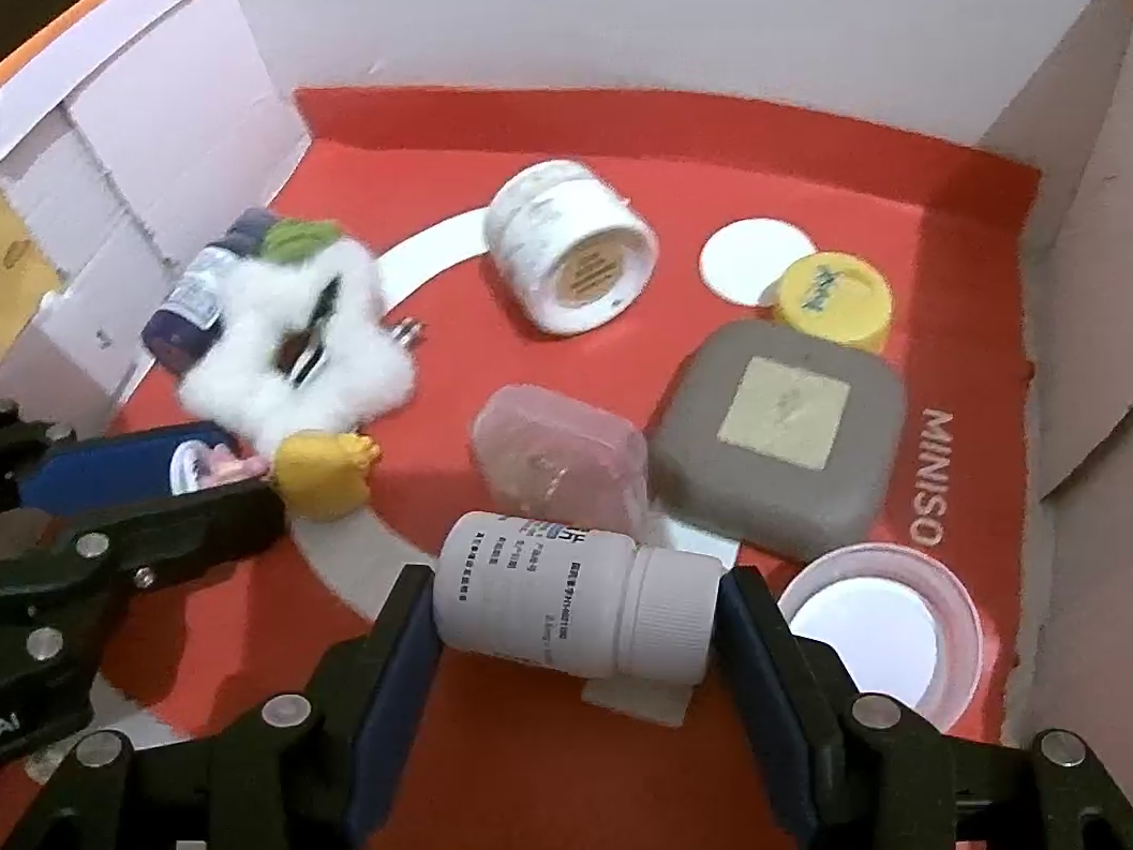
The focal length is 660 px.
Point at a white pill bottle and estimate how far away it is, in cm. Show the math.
Location: (550, 588)
Opposite edges: (434, 571), (710, 631)
Size in pixels = sqrt((710 - 434)**2 + (631 - 571)**2) = 282 px
Actual size ~ 4.7 cm
Distance = focal length * actual size / size in pixels = 660 * 4.7 / 282 = 11.0 cm
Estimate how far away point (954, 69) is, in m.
0.131
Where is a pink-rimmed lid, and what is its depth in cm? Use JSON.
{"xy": [882, 631], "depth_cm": 11.3}
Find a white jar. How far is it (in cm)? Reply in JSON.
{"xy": [571, 245], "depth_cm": 14.3}
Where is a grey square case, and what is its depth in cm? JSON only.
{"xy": [780, 444], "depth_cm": 12.3}
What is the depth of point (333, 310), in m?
0.161
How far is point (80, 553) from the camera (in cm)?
9.6
